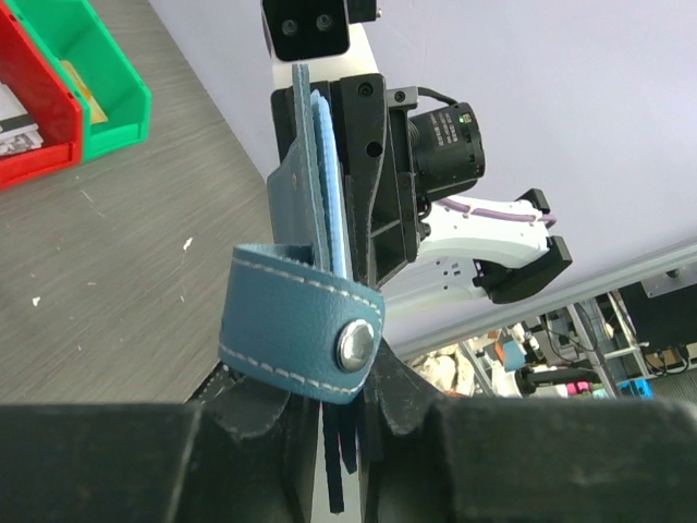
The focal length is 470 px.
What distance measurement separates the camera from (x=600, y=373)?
1032 millimetres

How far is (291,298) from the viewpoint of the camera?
91 mm

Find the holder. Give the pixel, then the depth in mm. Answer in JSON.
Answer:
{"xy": [318, 174], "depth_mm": 118}

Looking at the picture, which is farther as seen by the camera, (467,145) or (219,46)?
(219,46)

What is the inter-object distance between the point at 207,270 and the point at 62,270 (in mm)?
211

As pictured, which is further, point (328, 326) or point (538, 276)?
point (538, 276)

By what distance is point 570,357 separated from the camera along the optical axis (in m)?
1.080

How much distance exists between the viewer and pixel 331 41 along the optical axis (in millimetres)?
248

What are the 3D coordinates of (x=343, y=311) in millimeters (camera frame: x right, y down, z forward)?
(-1, 10, 92)

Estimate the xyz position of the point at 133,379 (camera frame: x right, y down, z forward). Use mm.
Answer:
(-238, 131, 515)

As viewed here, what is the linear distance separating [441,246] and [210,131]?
55.4 cm

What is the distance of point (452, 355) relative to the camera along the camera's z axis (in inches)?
43.18

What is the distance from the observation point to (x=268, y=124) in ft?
2.896

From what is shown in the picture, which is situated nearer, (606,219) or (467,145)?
(467,145)

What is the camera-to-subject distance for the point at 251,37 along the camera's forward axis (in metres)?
0.827

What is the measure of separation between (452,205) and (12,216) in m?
0.441

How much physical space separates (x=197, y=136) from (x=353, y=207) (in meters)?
0.654

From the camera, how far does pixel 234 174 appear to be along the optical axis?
83.6 cm
